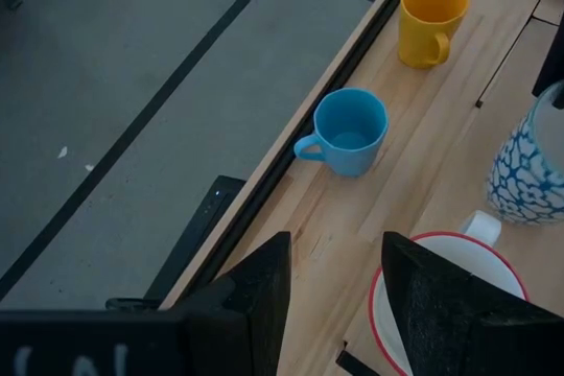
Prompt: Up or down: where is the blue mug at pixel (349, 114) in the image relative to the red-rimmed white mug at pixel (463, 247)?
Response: up

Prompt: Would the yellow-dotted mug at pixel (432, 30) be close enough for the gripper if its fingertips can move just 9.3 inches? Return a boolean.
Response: false

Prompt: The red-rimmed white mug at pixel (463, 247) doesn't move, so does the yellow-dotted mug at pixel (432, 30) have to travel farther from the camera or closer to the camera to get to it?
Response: closer

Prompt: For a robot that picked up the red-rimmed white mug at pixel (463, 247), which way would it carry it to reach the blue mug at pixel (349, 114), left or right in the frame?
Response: left

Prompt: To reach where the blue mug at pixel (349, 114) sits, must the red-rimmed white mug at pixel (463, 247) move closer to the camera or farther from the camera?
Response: farther

